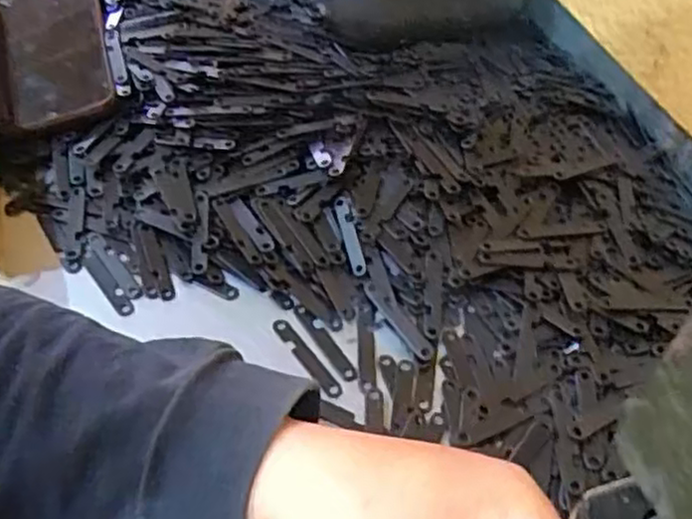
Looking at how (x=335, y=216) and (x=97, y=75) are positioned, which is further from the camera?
(x=97, y=75)

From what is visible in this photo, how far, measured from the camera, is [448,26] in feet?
1.724

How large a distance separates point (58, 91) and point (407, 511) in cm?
35.9

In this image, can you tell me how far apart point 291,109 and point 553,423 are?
23.9cm

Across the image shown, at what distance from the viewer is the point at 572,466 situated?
0.320 meters

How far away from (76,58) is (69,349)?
11.10 inches

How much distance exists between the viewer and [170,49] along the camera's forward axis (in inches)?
18.85

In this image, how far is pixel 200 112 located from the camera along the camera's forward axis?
444 mm

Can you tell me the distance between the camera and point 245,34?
1.622 ft

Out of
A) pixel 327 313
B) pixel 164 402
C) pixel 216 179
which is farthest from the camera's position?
pixel 216 179

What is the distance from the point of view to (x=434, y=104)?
452 mm

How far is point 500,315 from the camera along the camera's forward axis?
376 millimetres

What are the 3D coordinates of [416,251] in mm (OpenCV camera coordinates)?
(38, -5, 395)

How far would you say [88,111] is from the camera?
0.446m

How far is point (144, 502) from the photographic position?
0.237 m

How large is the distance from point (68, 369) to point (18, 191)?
207 mm

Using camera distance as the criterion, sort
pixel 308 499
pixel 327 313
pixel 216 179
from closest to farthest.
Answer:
pixel 308 499
pixel 327 313
pixel 216 179

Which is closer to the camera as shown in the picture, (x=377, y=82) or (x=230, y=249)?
(x=230, y=249)

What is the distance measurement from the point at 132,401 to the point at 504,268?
0.216m

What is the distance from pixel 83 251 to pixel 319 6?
0.818ft

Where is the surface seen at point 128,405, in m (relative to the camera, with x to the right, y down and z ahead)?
(-0.072, 0.048, 0.245)

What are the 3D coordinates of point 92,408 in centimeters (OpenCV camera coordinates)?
(-8.4, 4.9, 24.6)

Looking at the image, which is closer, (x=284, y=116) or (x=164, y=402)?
(x=164, y=402)
